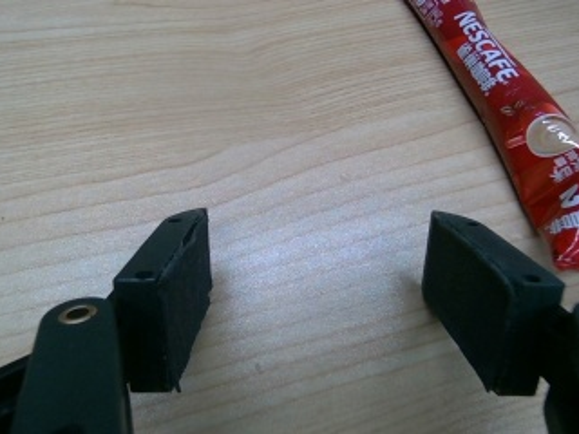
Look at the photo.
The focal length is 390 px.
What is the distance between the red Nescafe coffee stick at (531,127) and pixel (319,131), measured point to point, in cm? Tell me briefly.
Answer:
Around 6.6 cm.
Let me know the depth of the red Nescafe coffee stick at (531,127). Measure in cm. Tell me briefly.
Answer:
Its depth is about 12.1 cm.
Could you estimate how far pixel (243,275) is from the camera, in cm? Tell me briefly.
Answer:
11.0 cm from the camera.
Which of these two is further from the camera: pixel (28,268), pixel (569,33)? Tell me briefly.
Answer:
pixel (569,33)
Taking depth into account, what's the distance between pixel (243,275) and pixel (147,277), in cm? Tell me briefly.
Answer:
approx 4.7 cm
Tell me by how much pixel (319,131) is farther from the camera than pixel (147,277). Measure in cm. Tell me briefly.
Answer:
Pixel (319,131) is 7.3 cm farther back.
